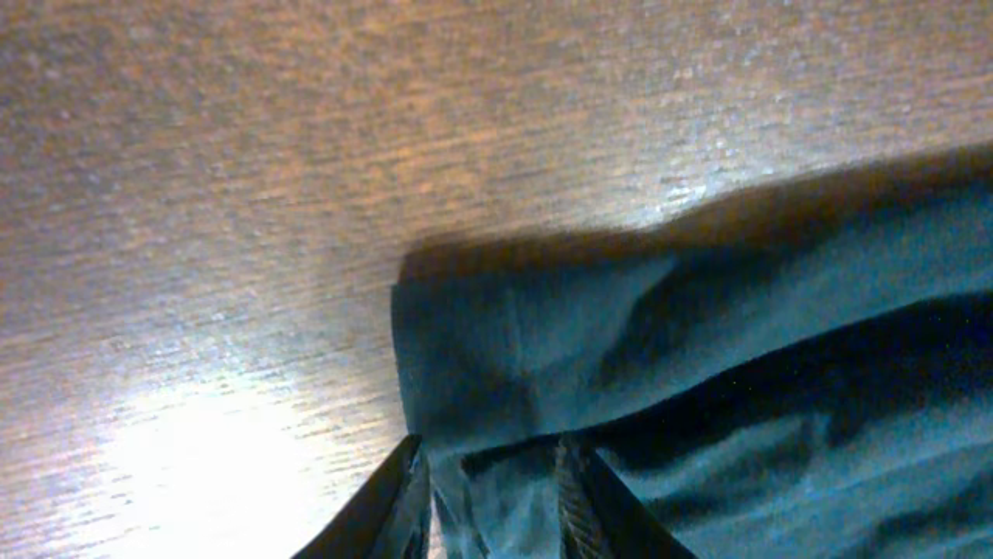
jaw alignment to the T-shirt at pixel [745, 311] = 5.1 cm right; 2.2 cm up
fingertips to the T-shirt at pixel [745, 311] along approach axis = 1.8 cm
